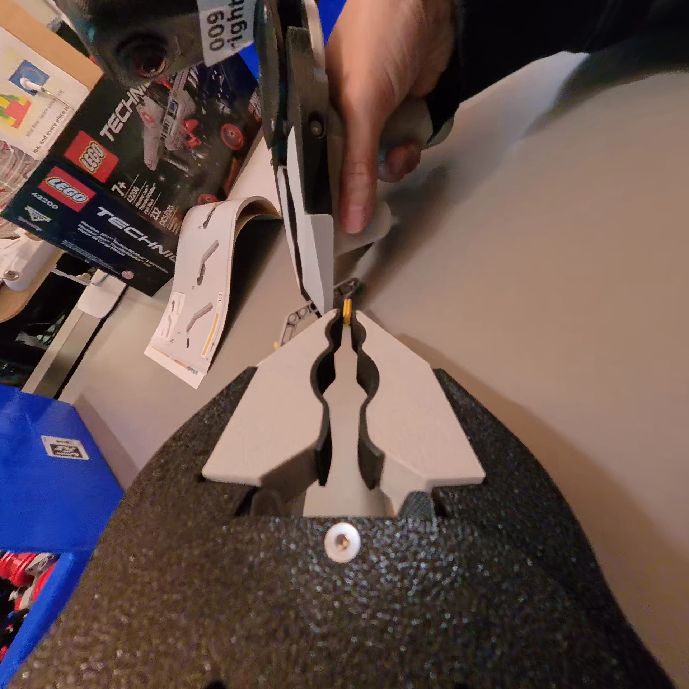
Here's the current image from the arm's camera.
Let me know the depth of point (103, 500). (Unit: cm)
22.3 centimetres
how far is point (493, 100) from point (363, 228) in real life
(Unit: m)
0.150 metres
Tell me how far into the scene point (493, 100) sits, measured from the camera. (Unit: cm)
20.7 centimetres
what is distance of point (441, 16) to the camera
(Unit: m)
0.144 metres
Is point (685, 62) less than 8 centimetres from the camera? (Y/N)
N
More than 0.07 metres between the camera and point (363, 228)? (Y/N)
Y
